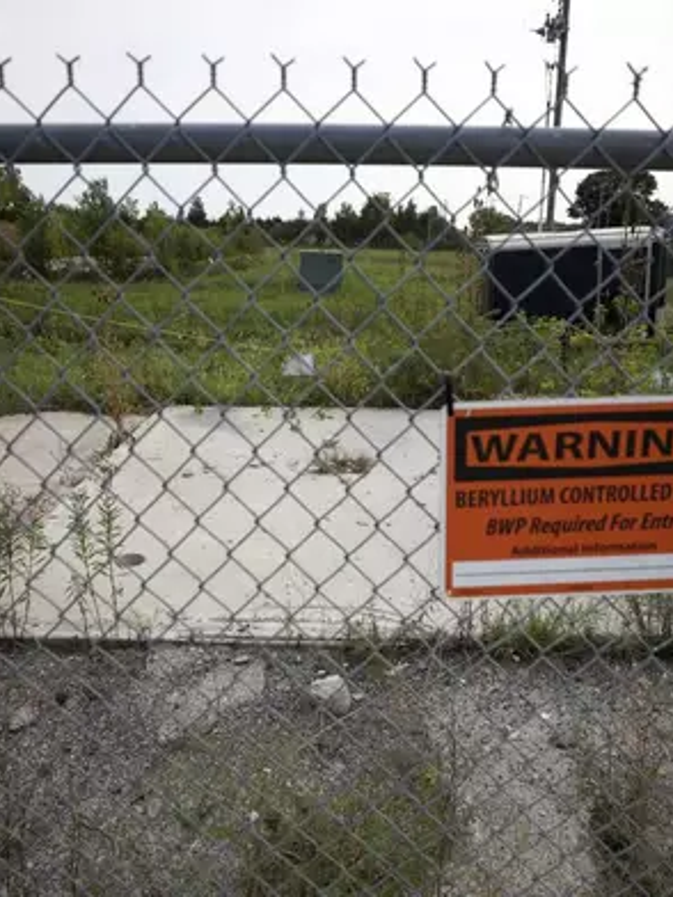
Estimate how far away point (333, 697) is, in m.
2.849
